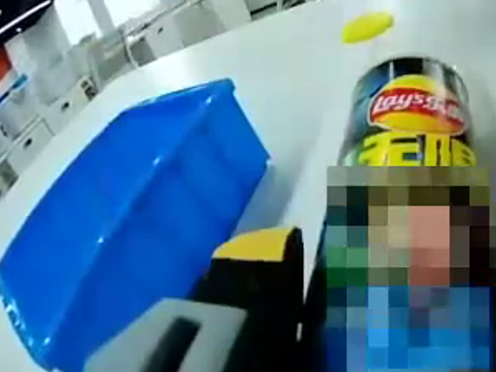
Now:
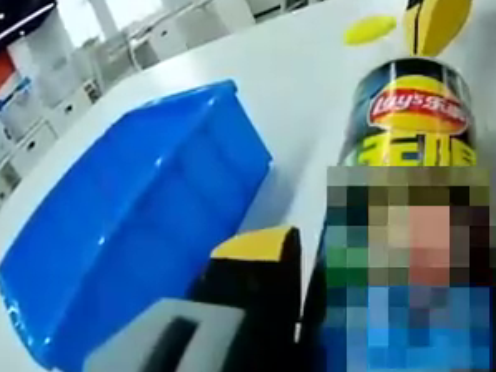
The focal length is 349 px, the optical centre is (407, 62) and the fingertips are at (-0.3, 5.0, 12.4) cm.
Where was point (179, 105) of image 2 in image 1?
[176, 103]
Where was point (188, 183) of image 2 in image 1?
[185, 182]
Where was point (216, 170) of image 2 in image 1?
[214, 169]
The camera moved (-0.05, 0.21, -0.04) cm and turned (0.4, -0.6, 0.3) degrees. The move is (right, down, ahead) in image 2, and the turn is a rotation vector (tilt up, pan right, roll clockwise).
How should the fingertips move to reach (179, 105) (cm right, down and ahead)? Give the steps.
In image 1: (176, 103)
Lens distortion: too large to triangulate
Estimated depth ≈ 23.2 cm
Right of the camera ≈ -18.0 cm
Down from the camera ≈ 3.4 cm
Offset = (right, down, depth) − fingertips = (-18.0, 3.4, 23.2) − (-0.3, 5.0, 12.4) = (-17.7, -1.6, 10.8) cm
Is that point where the fingertips would close? no
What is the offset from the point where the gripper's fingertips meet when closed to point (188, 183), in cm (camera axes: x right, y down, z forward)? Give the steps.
In image 1: (185, 182)
Lens distortion: too large to triangulate
Estimated depth ≈ 16.7 cm
Right of the camera ≈ -12.9 cm
Down from the camera ≈ 7.1 cm
Offset = (right, down, depth) − fingertips = (-12.9, 7.1, 16.7) − (-0.3, 5.0, 12.4) = (-12.6, 2.1, 4.3) cm
Is that point where the fingertips would close? no
